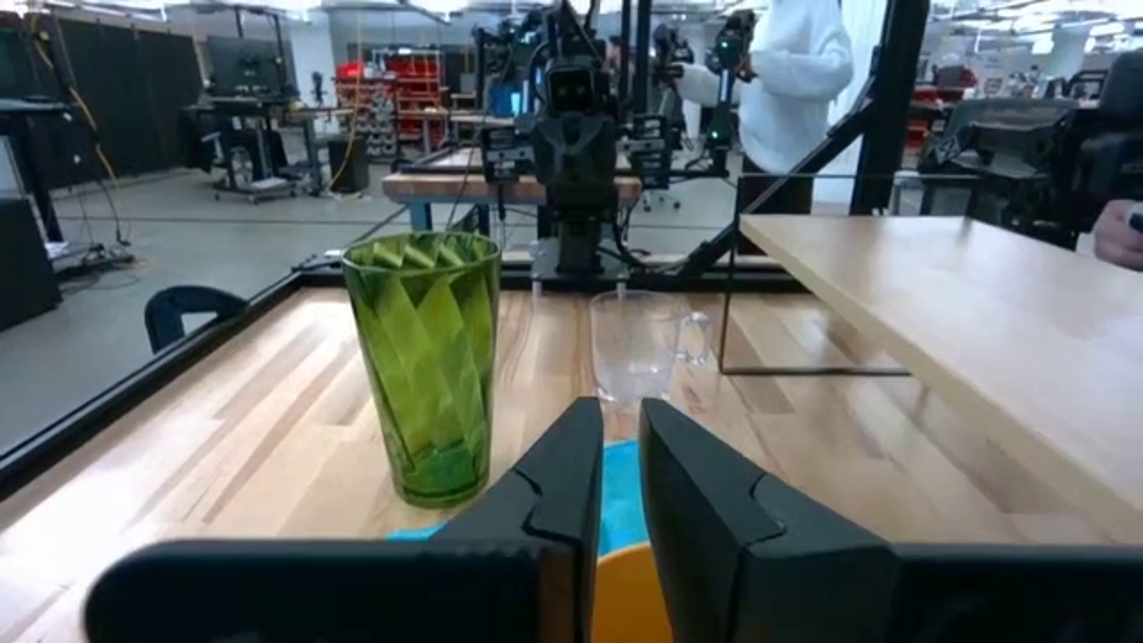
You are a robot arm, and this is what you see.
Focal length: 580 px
Query: Measured horizontally, which is nearer the right border of the photo: the green tumbler or the thin handle?
Result: The thin handle
Query: Suppose you skip the thin handle except when it is nearer the camera than the green tumbler. Do you skip the thin handle?
Result: Yes
Query: From the camera's view, does putting your hand on the left side of the green tumbler and pushing move the green tumbler toward the thin handle?
Result: Yes
Query: At a constant speed, which of the thin handle or the green tumbler would the camera reach later if heading straight for it?
Result: The thin handle
